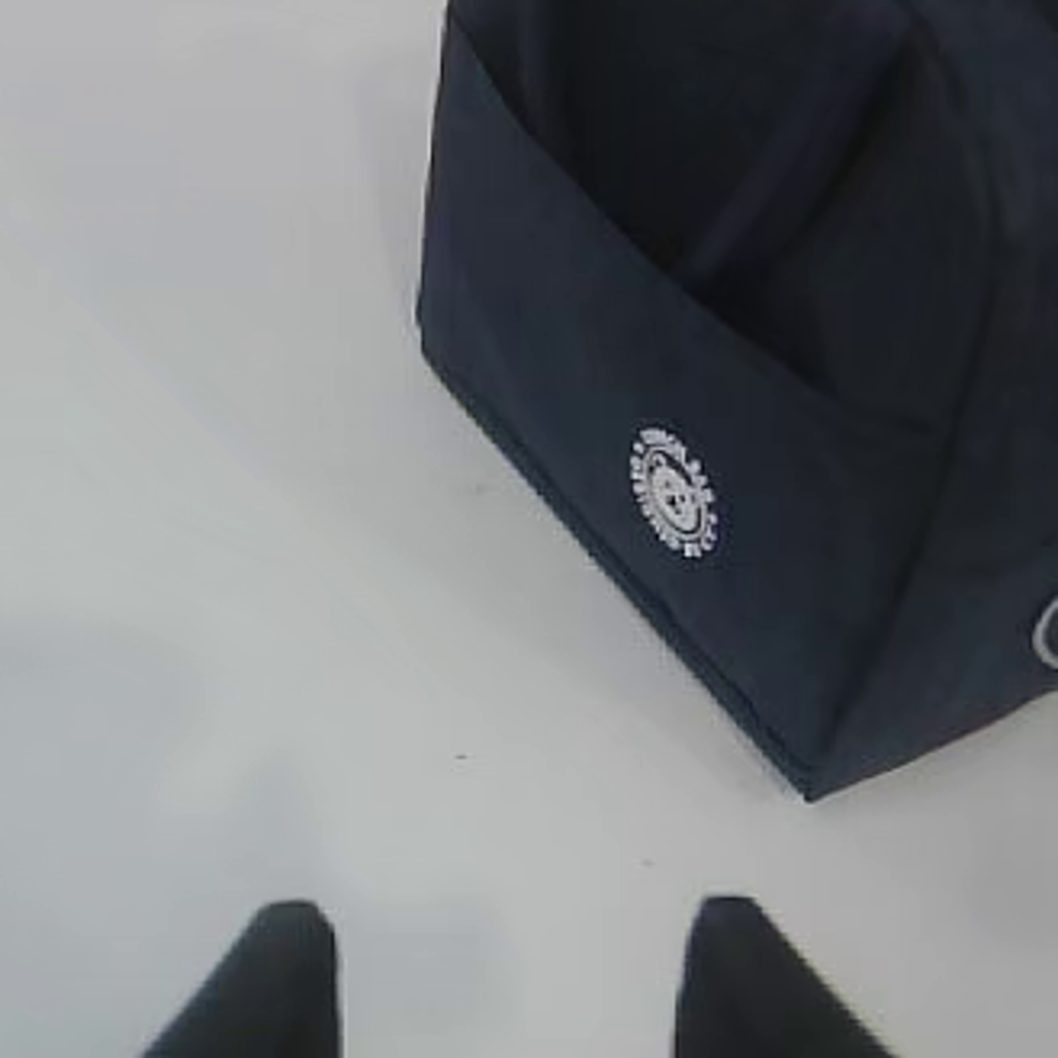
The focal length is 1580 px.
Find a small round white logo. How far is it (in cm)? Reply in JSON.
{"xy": [673, 490], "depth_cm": 38.8}
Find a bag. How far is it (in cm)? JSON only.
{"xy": [885, 223], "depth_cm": 30.1}
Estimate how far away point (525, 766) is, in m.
0.408
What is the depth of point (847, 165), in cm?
30.5
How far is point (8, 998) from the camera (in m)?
0.366
